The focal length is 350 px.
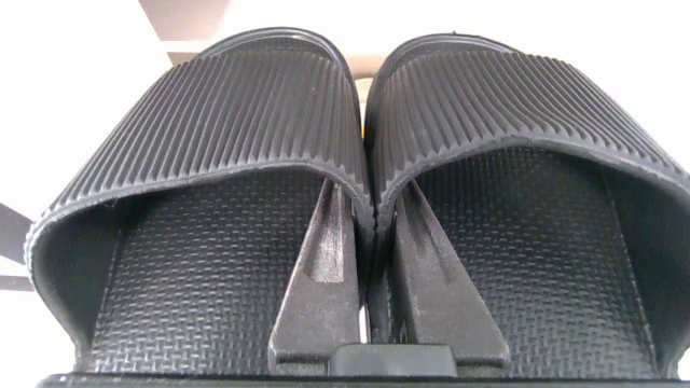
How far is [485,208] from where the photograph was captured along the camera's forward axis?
0.424ft
